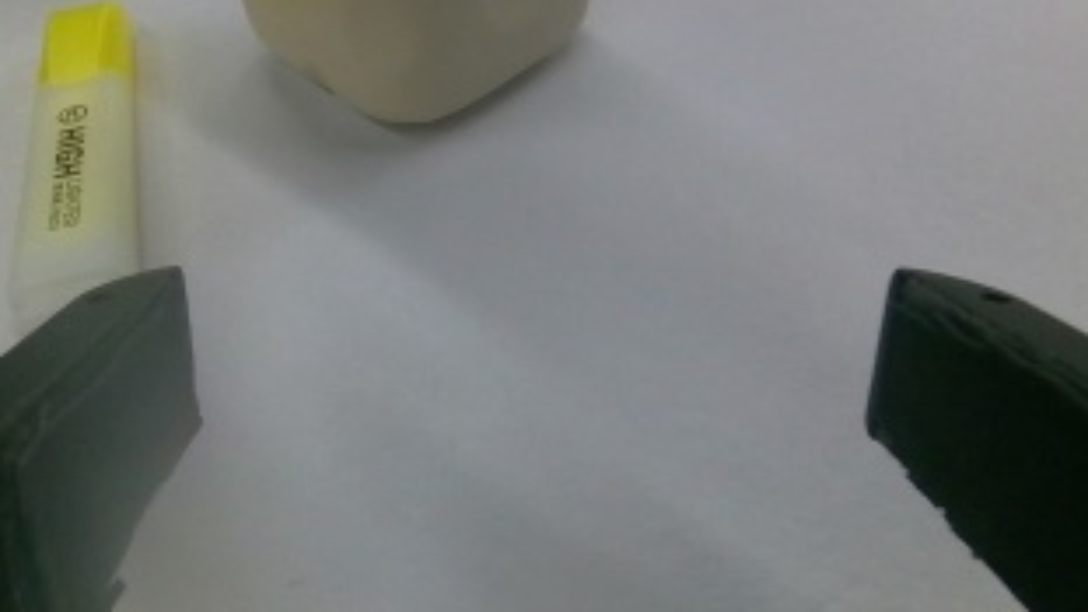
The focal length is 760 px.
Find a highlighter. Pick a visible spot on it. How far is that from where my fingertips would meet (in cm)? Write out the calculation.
Where the fingertips would meet: pixel (520, 305), depth ≈ 11.2 cm
Highlighter: pixel (82, 145), depth ≈ 18.2 cm
Ahead = object depth − fingertip depth = 18.2 − 11.2 = 7.0 cm
Right of the fingertips ≈ -9.9 cm
Down from the fingertips ≈ -3.3 cm
Straight-line distance = √(ahead² + right² + down²) = √(7.0² + (-9.9)² + (-3.3)²) = 12.6 cm
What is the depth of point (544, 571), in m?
0.13
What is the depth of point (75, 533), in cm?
6.6
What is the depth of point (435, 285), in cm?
16.7
